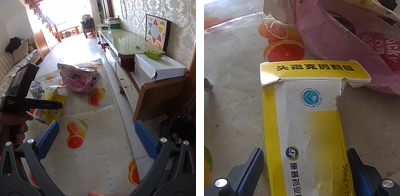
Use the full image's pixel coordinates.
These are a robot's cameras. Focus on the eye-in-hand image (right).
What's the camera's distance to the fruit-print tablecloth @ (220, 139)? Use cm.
12.0
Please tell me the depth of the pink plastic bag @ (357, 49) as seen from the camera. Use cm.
12.5
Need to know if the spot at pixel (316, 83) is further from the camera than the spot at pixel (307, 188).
yes
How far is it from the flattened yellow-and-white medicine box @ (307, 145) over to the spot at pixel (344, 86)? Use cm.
4.0
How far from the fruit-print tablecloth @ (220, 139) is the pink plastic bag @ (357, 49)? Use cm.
13.6
